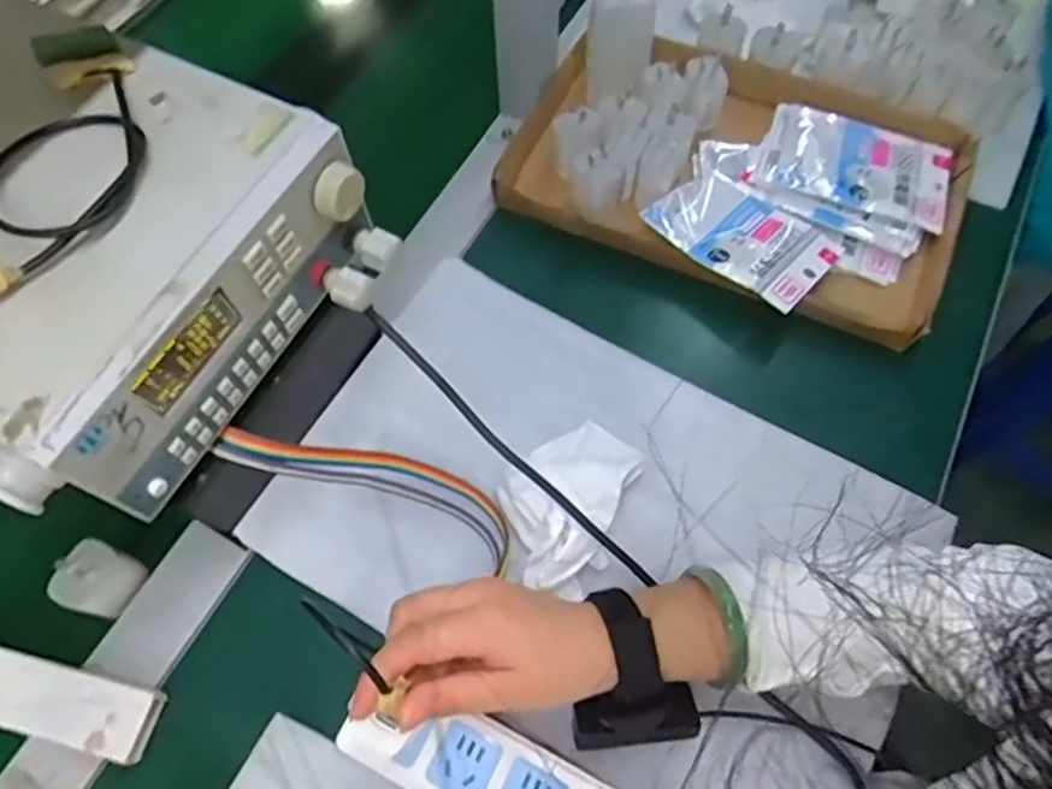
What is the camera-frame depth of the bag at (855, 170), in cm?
60.0
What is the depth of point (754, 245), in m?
0.55
